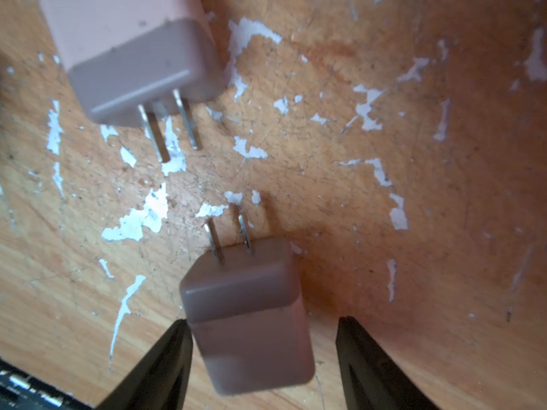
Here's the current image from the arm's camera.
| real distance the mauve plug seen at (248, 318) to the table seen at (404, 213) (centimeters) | 7 |
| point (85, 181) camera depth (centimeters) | 10 |
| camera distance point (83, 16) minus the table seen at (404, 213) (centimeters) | -4 |
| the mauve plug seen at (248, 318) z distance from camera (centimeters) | 8 |
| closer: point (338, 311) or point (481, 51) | point (481, 51) |
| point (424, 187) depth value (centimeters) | 9 |
